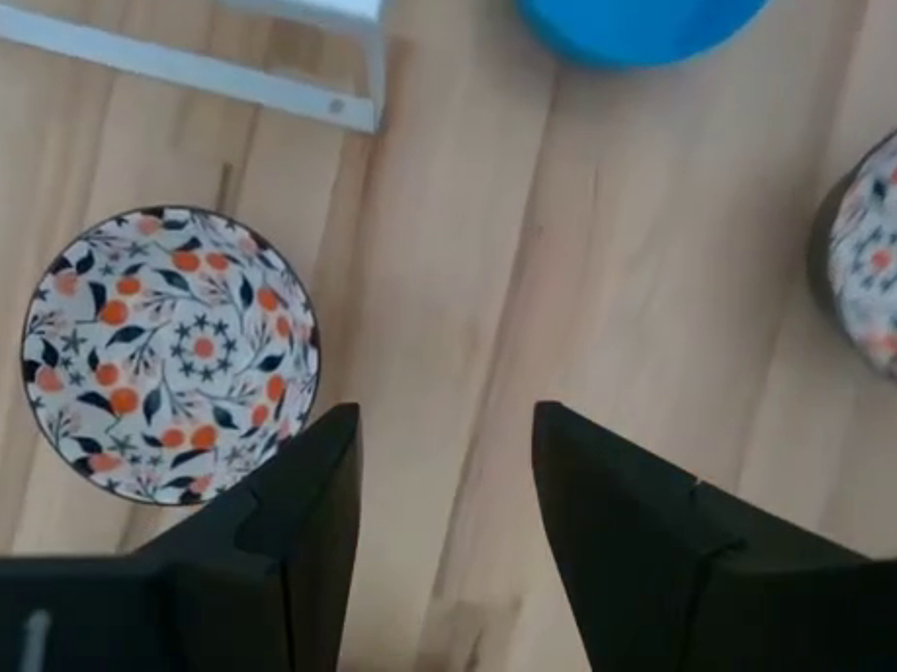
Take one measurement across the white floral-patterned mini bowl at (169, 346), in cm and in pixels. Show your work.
True size ≈ 12.1 cm
Edges: (58, 453), (277, 252)
Size in the image = √((277 - 58)² + (453 - 252)²) = 297 px
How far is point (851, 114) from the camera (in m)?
0.309
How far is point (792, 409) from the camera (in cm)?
31.8
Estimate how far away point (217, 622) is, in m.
0.043
